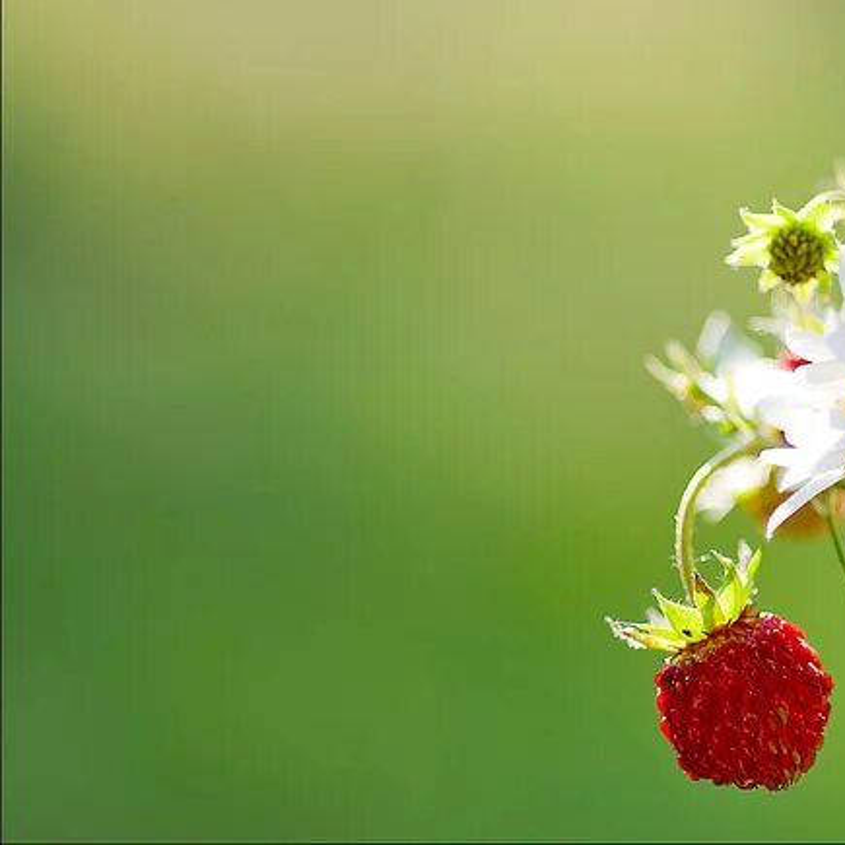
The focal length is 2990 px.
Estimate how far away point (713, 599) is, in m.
0.25
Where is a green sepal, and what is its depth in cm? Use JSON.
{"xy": [698, 608], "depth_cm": 25.0}
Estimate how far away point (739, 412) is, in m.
0.26
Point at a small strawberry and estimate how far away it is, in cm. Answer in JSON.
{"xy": [737, 686], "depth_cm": 24.2}
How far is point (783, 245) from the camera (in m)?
0.24
